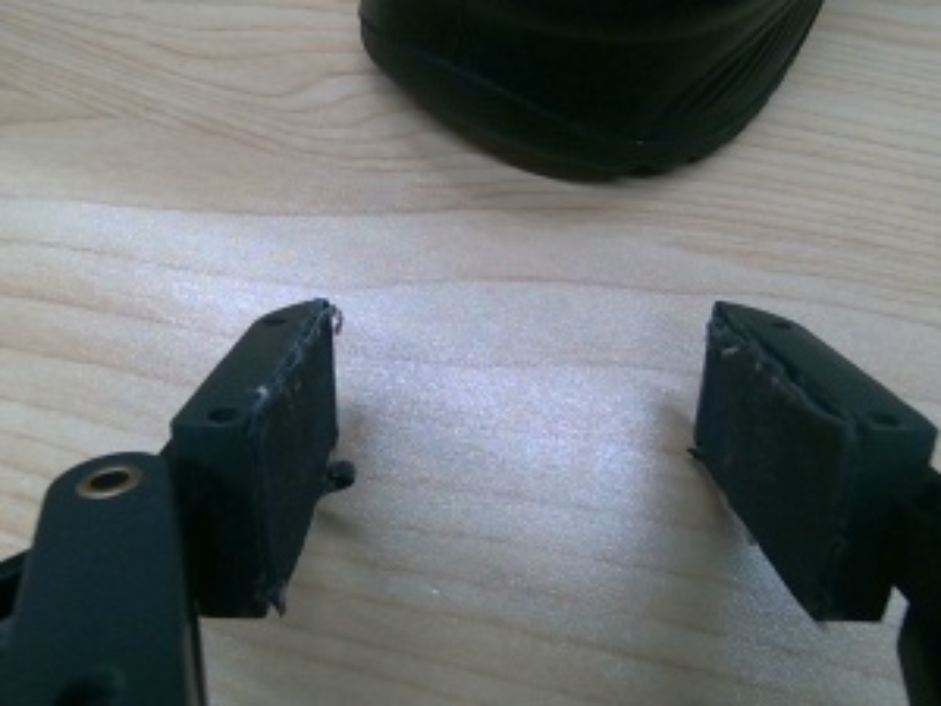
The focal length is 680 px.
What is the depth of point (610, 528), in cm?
10.1
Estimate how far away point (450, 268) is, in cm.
12.3
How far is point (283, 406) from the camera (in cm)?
7.2
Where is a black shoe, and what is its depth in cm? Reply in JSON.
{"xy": [600, 58], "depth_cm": 11.3}
